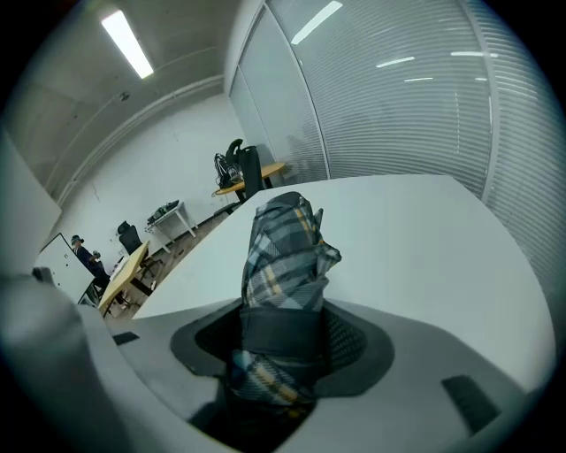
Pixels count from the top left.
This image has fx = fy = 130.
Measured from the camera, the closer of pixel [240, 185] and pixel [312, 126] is pixel [312, 126].
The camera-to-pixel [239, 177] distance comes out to 4.5 ft.
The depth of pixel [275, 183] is 7.4 ft.
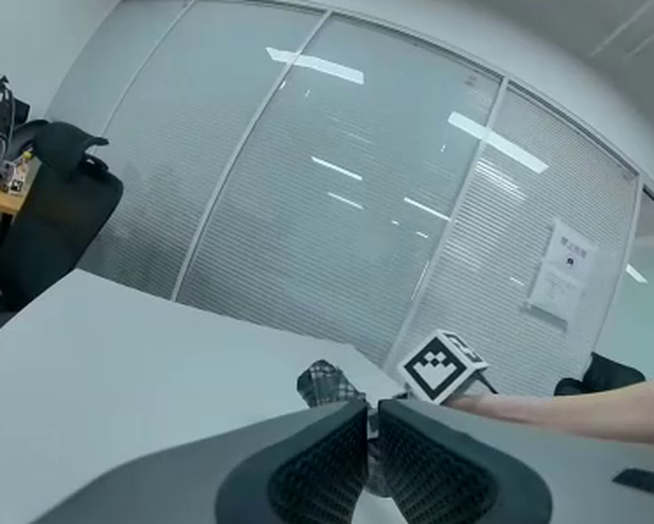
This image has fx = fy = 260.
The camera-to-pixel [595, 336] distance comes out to 3.2 ft.
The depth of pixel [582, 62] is 3.4 ft.
